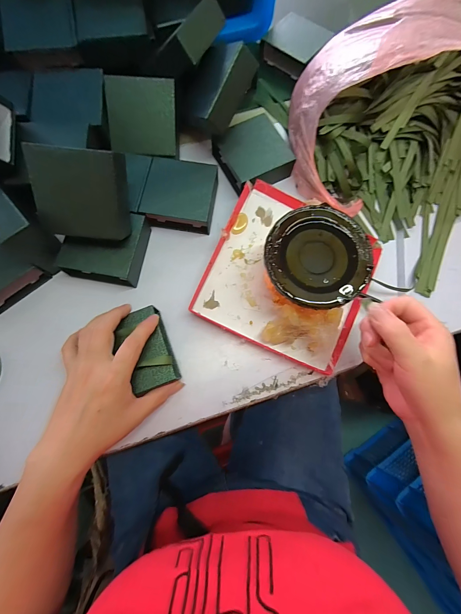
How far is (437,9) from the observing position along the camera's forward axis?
368 millimetres

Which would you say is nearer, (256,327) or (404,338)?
(404,338)

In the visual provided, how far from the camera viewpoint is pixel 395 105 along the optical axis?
38.3cm

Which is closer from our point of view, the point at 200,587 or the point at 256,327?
the point at 200,587

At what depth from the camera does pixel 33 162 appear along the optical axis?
0.28 meters

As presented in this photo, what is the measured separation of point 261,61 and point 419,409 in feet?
1.94

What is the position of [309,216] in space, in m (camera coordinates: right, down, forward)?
(0.089, -0.102, 0.297)

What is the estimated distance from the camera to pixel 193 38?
0.33 metres

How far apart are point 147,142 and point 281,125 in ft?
0.71

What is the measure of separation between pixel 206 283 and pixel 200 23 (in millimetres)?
321

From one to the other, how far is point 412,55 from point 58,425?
552 millimetres

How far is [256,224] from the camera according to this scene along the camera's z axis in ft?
1.21

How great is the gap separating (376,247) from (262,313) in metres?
0.19

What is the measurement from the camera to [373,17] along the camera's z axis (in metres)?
0.39

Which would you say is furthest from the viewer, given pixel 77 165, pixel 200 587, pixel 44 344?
pixel 44 344

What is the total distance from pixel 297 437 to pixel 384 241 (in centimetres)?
32.8

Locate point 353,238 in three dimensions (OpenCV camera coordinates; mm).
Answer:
(136, -76, 295)

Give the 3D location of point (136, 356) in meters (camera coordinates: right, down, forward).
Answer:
(-0.097, 0.051, 0.273)

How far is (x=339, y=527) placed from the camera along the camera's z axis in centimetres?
38.5

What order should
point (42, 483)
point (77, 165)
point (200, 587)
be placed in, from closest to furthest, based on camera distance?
point (200, 587) → point (42, 483) → point (77, 165)

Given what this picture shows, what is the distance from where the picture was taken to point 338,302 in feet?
0.92

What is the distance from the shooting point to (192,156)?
0.41 m

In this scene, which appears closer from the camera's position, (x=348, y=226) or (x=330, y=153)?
(x=348, y=226)
